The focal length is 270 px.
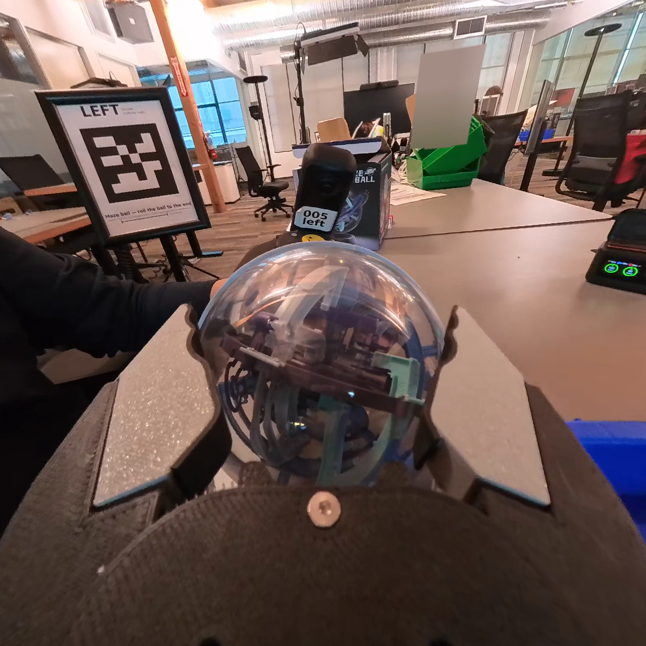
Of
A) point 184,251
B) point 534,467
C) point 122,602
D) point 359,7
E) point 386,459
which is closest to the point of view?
point 122,602

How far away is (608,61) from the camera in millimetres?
4701

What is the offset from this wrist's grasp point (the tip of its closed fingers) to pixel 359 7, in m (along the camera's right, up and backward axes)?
(0.648, 5.578, -4.657)

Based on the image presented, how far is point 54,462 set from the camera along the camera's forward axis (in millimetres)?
61

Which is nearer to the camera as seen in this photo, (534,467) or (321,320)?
(534,467)

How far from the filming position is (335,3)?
4732 millimetres

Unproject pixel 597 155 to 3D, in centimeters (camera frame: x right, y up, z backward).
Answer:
(205.4, 124.9, -202.6)

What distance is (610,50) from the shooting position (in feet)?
15.284

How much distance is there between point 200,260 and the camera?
2.958m

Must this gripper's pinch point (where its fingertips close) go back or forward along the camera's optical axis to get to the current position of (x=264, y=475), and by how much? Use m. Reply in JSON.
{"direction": "back", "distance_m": 0.094}

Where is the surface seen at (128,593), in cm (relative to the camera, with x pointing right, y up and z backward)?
(-2.9, -4.0, -4.0)

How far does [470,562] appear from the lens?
0.044 m

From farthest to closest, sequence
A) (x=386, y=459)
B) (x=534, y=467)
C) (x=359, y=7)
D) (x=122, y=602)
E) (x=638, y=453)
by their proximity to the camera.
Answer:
(x=359, y=7) > (x=638, y=453) > (x=386, y=459) > (x=534, y=467) > (x=122, y=602)

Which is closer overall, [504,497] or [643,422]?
[504,497]

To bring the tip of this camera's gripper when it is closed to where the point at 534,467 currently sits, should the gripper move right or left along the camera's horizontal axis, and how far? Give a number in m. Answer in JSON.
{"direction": "right", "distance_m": 0.048}

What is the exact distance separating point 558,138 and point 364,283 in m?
4.815

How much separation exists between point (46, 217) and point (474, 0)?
753.6 centimetres

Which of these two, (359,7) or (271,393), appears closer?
(271,393)

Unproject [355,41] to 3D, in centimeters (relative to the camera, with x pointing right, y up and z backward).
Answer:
(14.9, 130.5, -125.8)

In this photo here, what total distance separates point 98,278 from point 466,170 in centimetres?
122.1

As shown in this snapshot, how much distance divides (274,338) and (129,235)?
2.372ft

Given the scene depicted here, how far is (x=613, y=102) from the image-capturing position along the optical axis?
176.6cm

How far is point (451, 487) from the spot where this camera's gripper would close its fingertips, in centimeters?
10.7

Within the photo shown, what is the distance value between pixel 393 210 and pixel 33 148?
469.8 cm

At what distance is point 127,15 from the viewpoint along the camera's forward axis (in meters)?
4.411

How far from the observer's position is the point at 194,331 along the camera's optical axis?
103 mm

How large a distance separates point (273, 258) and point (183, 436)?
9.7 cm
